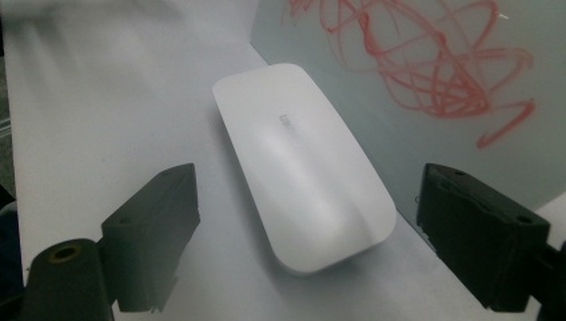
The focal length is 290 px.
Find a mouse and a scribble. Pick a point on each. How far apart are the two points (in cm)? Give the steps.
Mouse: pixel (325, 205), depth: about 13.1 cm
Scribble: pixel (431, 59), depth: about 12.8 cm
Gap in the image plane: about 8.0 cm
Depth gap = 13.1 - 12.8 = 0.3 cm
Straight-line distance = sqrt(gap in the image plane^2 + depth gap^2) = sqrt(8.0^2 + 0.3^2) = 8.0 cm
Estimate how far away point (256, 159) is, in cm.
14.4
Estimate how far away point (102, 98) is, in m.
0.210
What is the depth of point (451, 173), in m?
0.087
